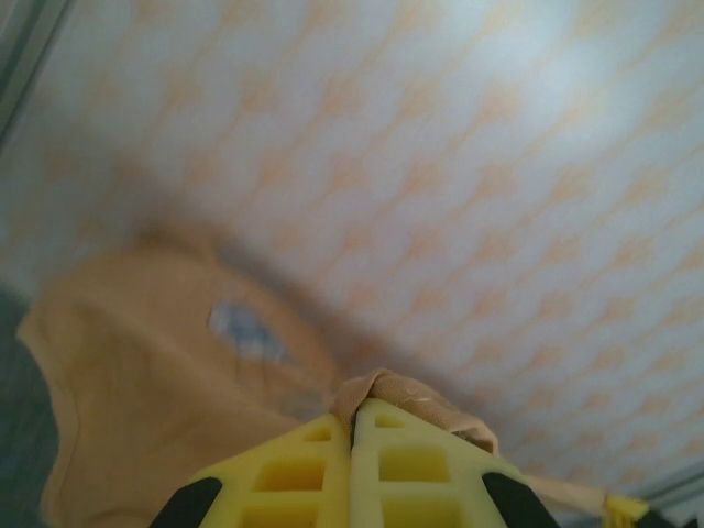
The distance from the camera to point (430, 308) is 64.7 centimetres.
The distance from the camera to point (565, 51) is 46.2 centimetres.
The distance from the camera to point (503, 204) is 55.6 centimetres.
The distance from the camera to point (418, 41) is 46.6 centimetres.
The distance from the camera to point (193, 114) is 52.1 centimetres.
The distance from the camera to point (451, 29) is 45.8 centimetres.
